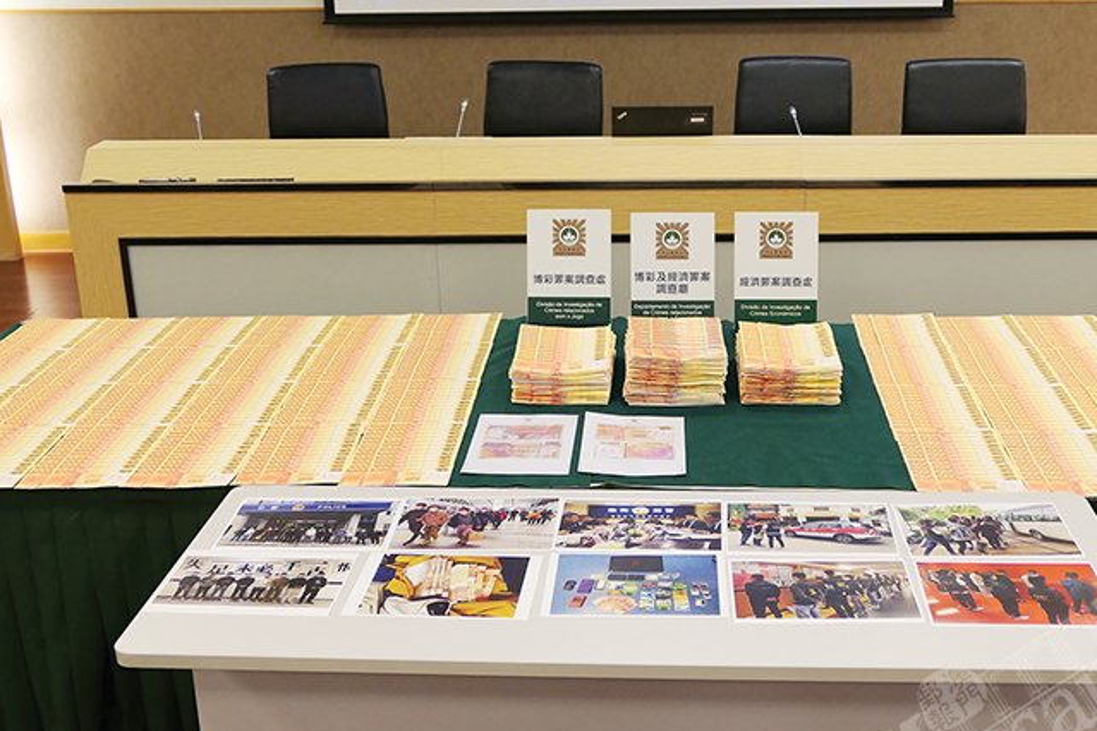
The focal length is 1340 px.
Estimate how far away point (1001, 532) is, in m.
2.373
